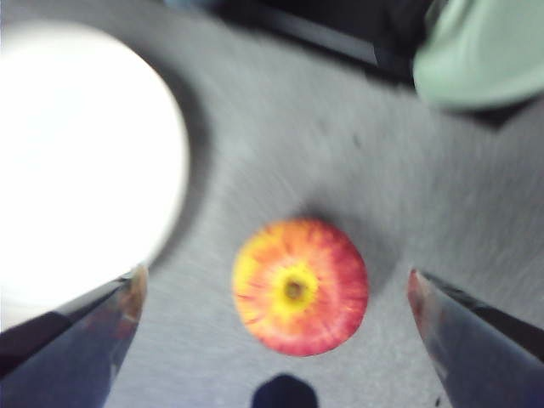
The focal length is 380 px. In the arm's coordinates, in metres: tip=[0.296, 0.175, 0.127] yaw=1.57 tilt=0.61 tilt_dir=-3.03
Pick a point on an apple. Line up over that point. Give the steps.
Apple: at (301, 282)
Going straight down, the gripper lands at: (286, 282)
Gap right in the picture: about 0.008 m
Gap up in the picture: about 0.000 m
Picture right, in the arm's axes = (cos(yaw), sin(yaw)) = (cos(1.57), sin(1.57)) = (0.001, 1.000)
Picture up, in the arm's axes = (-sin(yaw), cos(yaw)) = (-1.000, 0.001)
Move = gap right * picture right + gap up * picture up = 0.008 * (0.001, 1.000) + 0.000 * (-1.000, 0.001) = (0.000, 0.008) m
Target = tip + move = (0.296, 0.175) + (0.000, 0.008) = (0.296, 0.183) m
Length of the move = sqrt(0.000^2 + 0.008^2) = 0.008 m
Lined up already (within 0.02 m)? 0.008 < 0.02, so yes
